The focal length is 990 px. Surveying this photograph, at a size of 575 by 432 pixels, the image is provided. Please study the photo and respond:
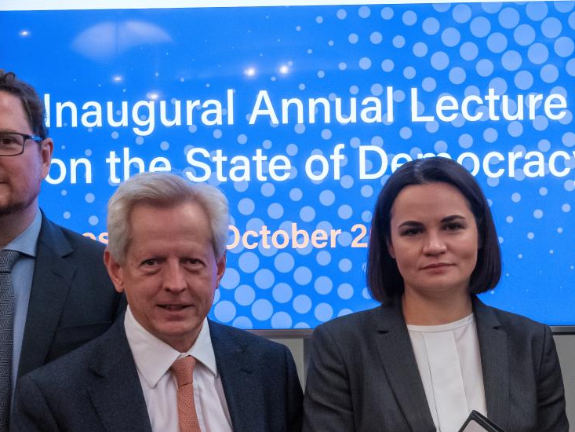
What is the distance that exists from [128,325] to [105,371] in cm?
11

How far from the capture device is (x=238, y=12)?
3195mm

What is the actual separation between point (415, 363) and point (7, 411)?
0.86 m

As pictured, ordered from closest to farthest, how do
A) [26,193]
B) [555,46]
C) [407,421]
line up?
[407,421], [26,193], [555,46]

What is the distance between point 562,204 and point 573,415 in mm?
728

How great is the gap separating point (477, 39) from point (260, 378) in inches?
61.6

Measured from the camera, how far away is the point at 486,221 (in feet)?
6.59

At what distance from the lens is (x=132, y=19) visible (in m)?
3.23

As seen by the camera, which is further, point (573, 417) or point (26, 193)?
point (573, 417)

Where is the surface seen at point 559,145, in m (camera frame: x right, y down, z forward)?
(0.86, -0.22, 3.05)

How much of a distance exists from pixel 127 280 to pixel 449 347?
652 millimetres

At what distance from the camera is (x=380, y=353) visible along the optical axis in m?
1.96

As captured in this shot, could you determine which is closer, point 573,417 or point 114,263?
point 114,263

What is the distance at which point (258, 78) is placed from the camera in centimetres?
317

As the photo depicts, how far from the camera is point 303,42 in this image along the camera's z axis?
3172mm

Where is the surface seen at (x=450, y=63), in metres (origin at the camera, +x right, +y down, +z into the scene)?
(0.52, -0.48, 3.11)

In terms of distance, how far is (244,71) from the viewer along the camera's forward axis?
317 cm

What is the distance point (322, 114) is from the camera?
3147 mm

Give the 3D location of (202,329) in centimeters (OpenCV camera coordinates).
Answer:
(-17, 23, 201)

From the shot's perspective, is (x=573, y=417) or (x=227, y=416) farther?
(x=573, y=417)

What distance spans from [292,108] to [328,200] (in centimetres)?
31

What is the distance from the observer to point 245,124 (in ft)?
10.4

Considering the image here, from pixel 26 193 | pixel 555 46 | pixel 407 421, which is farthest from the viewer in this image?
pixel 555 46
